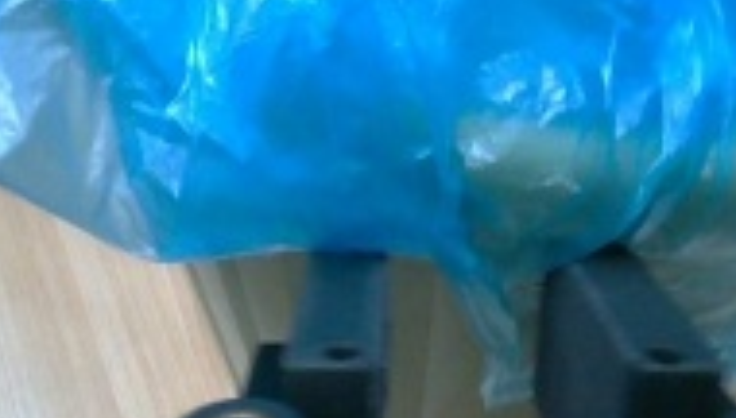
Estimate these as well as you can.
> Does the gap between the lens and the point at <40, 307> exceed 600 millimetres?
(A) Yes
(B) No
(B)
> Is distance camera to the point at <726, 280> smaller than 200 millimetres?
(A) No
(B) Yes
(B)
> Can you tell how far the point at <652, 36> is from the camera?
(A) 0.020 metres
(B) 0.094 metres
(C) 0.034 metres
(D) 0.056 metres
(B)
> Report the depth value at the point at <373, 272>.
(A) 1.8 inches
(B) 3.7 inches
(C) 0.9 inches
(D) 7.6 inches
(B)
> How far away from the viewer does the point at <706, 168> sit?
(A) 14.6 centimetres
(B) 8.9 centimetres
(B)
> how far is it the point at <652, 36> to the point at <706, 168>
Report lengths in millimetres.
16 millimetres
